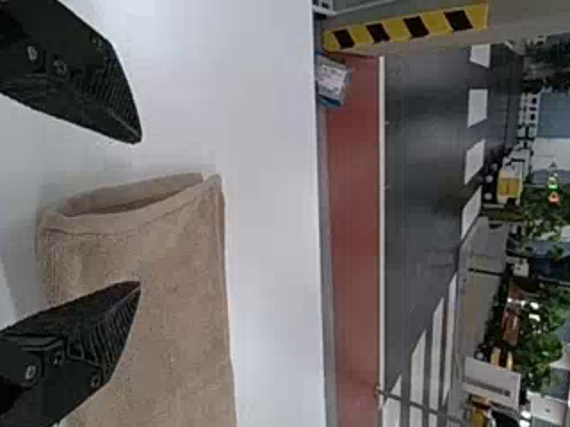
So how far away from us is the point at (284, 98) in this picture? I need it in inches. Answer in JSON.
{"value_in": 18.7}
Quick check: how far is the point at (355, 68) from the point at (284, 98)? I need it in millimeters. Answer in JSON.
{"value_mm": 2200}
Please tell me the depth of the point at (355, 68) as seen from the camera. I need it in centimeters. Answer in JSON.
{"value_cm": 247.6}
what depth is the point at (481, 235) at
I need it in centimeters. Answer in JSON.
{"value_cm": 780.3}
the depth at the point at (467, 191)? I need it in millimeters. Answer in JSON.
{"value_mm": 6627}
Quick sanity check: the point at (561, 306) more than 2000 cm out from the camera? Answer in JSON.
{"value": false}
